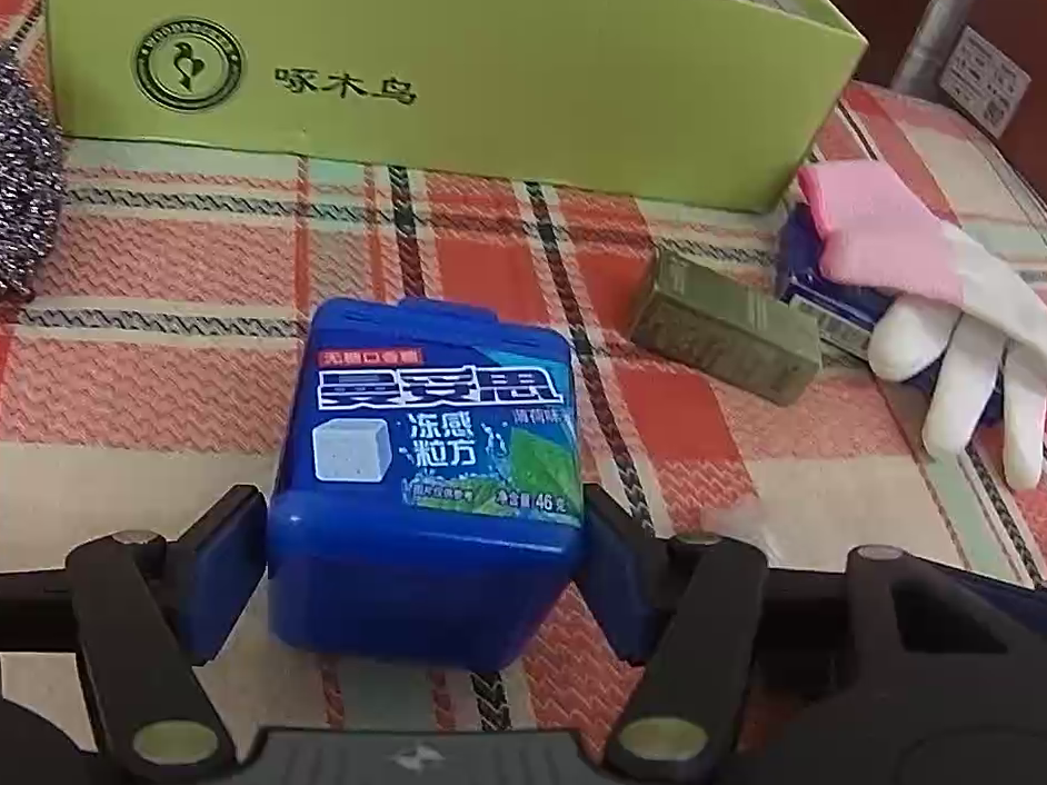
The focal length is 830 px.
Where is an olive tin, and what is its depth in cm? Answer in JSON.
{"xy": [724, 315], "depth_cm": 23.8}
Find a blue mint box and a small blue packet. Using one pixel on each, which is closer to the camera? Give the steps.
Blue mint box: pixel (429, 470), depth ≈ 13.2 cm
Small blue packet: pixel (818, 281), depth ≈ 26.7 cm
Comparison: 13.2 < 26.7
Answer: blue mint box
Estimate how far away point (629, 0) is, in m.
0.239
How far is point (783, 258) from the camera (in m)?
0.285
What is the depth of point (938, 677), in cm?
6.0
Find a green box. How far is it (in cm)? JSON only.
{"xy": [429, 70], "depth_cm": 25.6}
